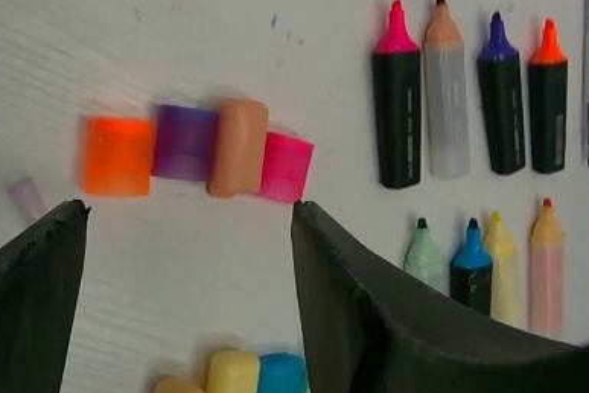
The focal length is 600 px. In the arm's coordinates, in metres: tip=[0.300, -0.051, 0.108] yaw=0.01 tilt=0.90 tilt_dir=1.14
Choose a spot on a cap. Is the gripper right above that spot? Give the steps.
Cap: pixel (120, 142)
Going straight down, the gripper lands at: (89, 163)
Gap right in the image ≈ 0.011 m
Gap up in the image ≈ 0.008 m
Image right, in the arm's axes = (cos(yaw), sin(yaw)) = (cos(0.01), sin(0.01)) = (1.000, 0.010)
Image up, in the arm's axes = (-sin(yaw), cos(yaw)) = (-0.010, 1.000)
Move = gap right * image right + gap up * image up = 0.011 * (1.000, 0.010) + 0.008 * (-0.010, 1.000) = (0.011, 0.008) m
Goal = tip + move = (0.300, -0.051) + (0.011, 0.008) = (0.311, -0.043) m
Length of the move = sqrt(0.011^2 + 0.008^2) = 0.014 m
Lined up (within 0.02 m)? 0.014 < 0.02, so yes
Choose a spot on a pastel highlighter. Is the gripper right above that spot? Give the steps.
Pastel highlighter: pixel (242, 119)
Going straight down, the gripper lands at: (89, 163)
Gap right in the image ≈ 0.064 m
Gap up in the image ≈ 0.016 m
Image right, in the arm's axes = (cos(yaw), sin(yaw)) = (cos(0.01), sin(0.01)) = (1.000, 0.010)
Image up, in the arm's axes = (-sin(yaw), cos(yaw)) = (-0.010, 1.000)
Move = gap right * image right + gap up * image up = 0.064 * (1.000, 0.010) + 0.016 * (-0.010, 1.000) = (0.064, 0.017) m
Goal = tip + move = (0.300, -0.051) + (0.064, 0.017) = (0.364, -0.034) m
Length of the move = sqrt(0.064^2 + 0.017^2) = 0.066 m
Lined up (within 0.02 m)? 0.066 >= 0.02, so no
